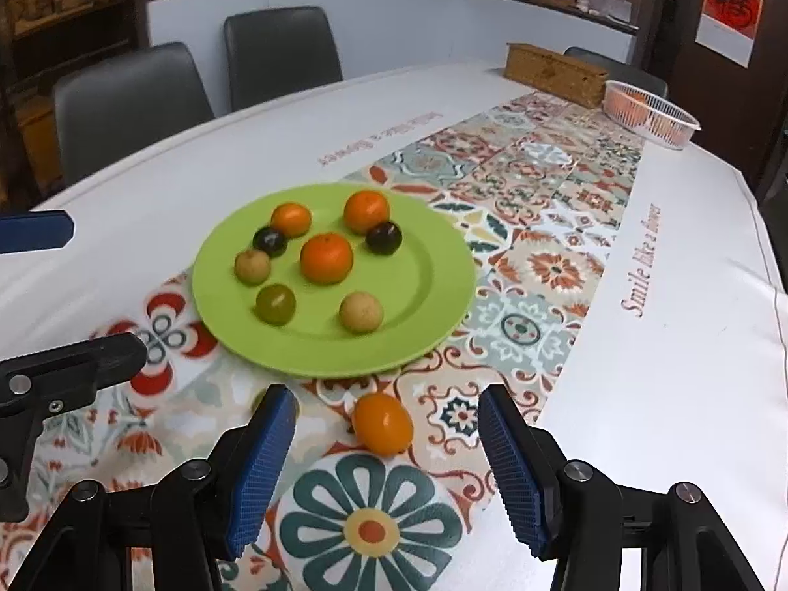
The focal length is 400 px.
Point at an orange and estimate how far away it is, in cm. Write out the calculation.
Position in the image: (382, 425)
Opposite edges: (360, 440), (404, 407)
Apparent size = sqrt((404 - 360)^2 + (440 - 407)^2) = 55 px
Actual size: about 2.9 cm
Depth = focal length * actual size / apparent size = 400 * 2.9 / 55 = 21.1 cm
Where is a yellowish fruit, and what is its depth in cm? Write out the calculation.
Position in the image: (360, 313)
Opposite edges: (339, 312), (383, 312)
Apparent size = 383 - 339 = 44 px
Actual size: about 2.9 cm
Depth = focal length * actual size / apparent size = 400 * 2.9 / 44 = 26.4 cm
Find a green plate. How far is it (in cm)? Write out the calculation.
Position in the image: (422, 286)
Opposite edges: (192, 291), (475, 270)
Apparent size = sqrt((475 - 192)^2 + (291 - 270)^2) = 284 px
Actual size: about 21.2 cm
Depth = focal length * actual size / apparent size = 400 * 21.2 / 284 = 29.9 cm
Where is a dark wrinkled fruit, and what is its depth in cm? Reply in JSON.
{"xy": [270, 239], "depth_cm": 30.8}
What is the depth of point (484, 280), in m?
0.33
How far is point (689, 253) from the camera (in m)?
0.40
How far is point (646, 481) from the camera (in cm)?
19.8
